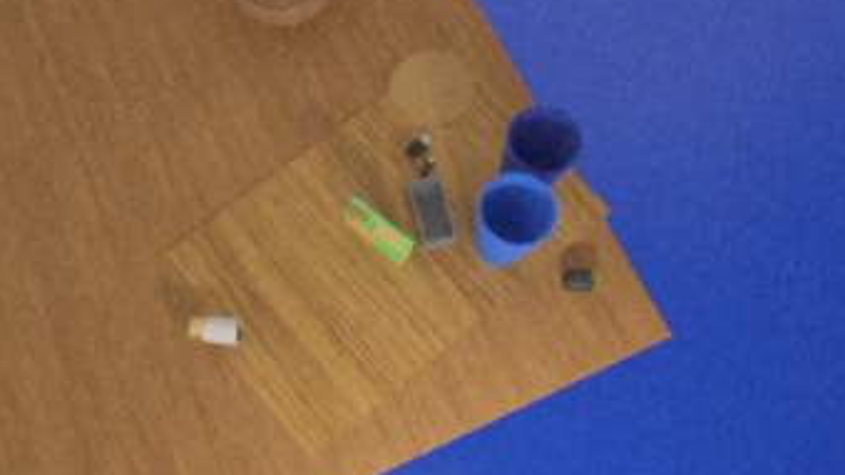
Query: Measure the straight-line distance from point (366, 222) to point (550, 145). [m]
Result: 0.219
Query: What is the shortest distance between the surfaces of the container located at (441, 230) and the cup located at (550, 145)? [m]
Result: 0.067
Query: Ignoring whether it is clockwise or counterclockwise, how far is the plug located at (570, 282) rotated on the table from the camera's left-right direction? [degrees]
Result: 1
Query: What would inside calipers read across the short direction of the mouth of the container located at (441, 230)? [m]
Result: 0.032
